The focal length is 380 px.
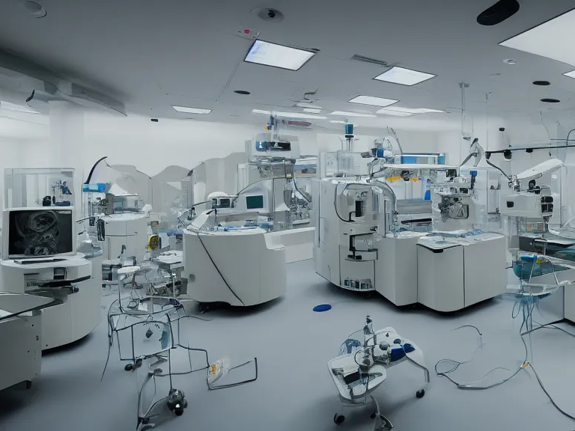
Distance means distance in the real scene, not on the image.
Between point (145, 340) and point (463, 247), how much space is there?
318cm

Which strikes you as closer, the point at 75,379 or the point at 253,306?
the point at 75,379

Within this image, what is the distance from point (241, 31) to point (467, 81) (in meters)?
3.06

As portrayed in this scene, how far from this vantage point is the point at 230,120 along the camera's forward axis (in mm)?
7763

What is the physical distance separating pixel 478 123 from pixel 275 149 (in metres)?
5.31

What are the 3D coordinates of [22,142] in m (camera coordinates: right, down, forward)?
(-6.91, -1.91, 9.39)

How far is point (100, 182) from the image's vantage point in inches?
227

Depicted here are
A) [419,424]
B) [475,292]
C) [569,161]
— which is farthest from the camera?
[569,161]

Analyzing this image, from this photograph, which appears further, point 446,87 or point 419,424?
point 446,87

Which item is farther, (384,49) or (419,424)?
(384,49)

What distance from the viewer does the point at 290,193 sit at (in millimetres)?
5974

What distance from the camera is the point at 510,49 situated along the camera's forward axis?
360 centimetres

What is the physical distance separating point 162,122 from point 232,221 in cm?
392

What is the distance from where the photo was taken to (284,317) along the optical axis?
4089mm

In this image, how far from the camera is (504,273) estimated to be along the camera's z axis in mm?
4508

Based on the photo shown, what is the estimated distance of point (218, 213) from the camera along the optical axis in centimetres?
509

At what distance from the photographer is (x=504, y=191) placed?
445 centimetres

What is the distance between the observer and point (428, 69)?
164 inches

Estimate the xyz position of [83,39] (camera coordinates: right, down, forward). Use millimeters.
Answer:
(-1728, -1492, 3080)

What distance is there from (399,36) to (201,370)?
3.14 metres

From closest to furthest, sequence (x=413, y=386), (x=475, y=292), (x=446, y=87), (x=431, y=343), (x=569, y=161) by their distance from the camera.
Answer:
(x=413, y=386) < (x=431, y=343) < (x=475, y=292) < (x=446, y=87) < (x=569, y=161)

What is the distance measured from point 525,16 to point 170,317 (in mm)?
3399

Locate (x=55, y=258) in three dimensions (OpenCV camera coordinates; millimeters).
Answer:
(-1898, 352, 2964)
